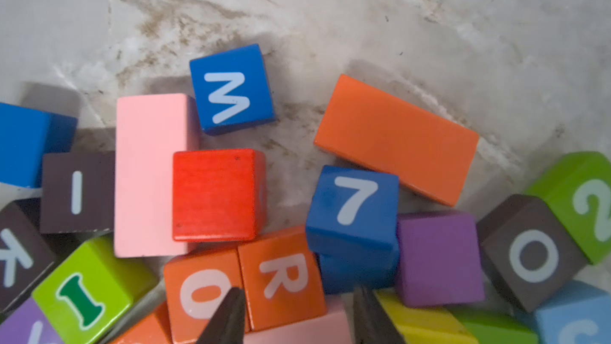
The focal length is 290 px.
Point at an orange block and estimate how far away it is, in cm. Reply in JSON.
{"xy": [375, 130], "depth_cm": 11.3}
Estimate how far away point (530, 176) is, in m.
0.126
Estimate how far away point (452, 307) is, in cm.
11.6
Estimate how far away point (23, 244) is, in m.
0.112
